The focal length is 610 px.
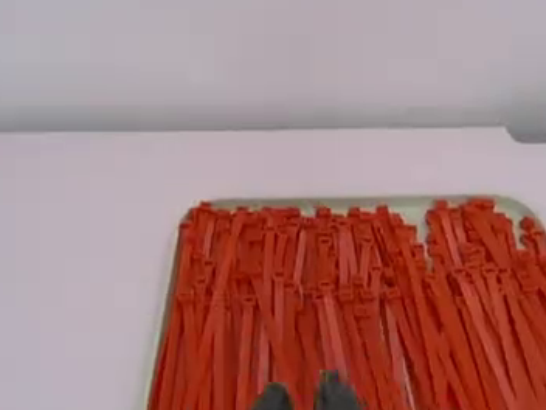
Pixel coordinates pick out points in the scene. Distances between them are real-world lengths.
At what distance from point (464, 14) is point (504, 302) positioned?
0.281 meters

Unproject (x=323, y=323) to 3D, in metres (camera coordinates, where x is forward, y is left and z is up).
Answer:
(0.355, -0.030, -0.069)

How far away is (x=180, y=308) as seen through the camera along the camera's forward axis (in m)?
0.370

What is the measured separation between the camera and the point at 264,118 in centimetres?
58.8

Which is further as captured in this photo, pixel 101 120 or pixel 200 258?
pixel 101 120

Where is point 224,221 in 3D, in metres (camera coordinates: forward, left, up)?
(0.438, 0.035, -0.011)

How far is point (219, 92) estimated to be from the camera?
0.572 metres

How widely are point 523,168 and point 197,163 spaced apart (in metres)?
0.280

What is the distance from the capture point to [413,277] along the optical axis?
1.253 feet

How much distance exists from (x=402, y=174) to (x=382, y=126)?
0.102 m

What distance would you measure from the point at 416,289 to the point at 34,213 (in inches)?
11.34

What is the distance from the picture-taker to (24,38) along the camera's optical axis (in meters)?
0.542

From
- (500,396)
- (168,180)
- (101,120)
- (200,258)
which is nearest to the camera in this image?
(500,396)

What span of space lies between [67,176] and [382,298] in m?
0.282

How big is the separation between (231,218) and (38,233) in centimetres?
14.1

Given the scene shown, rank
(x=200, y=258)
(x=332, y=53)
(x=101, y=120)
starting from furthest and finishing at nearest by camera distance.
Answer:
(x=101, y=120) > (x=332, y=53) > (x=200, y=258)

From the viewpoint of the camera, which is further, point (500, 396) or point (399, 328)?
point (399, 328)

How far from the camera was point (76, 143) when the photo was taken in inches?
21.63

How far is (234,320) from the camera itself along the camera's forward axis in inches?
14.36

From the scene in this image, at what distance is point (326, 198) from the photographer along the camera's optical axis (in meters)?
0.465

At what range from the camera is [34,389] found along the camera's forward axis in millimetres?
338

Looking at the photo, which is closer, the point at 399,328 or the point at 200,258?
the point at 399,328

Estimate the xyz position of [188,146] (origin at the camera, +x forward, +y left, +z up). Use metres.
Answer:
(0.543, 0.075, 0.052)
